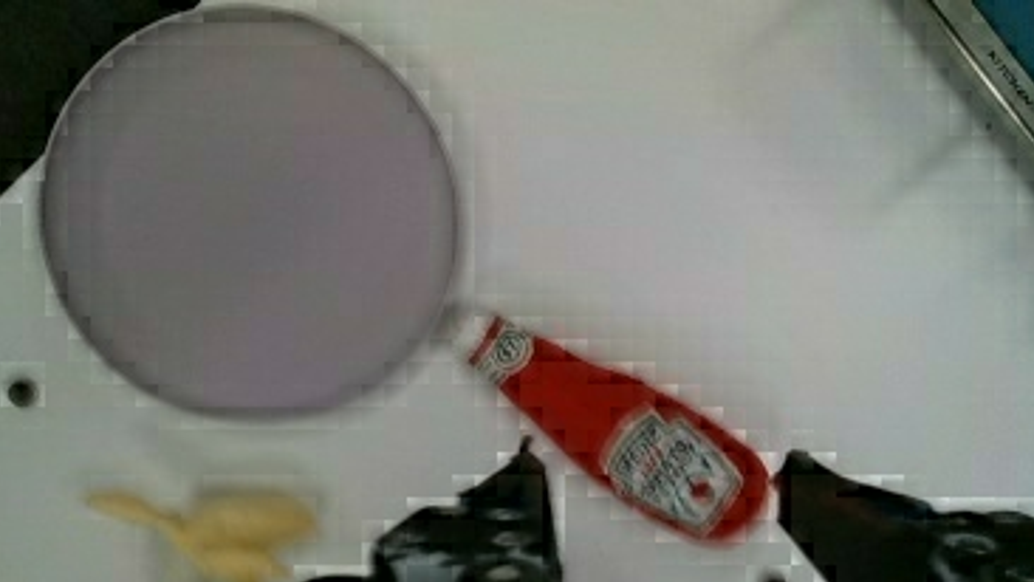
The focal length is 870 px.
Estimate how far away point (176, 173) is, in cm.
49.7
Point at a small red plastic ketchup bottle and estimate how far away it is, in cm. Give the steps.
Pixel: (642, 442)
Edge pixels: (461, 323), (753, 517)
Span in pixels = √((753 − 461)² + (517 − 323)²) = 351 px
True span ≈ 20.3 cm
Distance = focal length × true span ÷ span in pixels = 870 × 20.3 ÷ 351 = 50.3 cm
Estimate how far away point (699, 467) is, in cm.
49.8
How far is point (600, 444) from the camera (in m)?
0.509
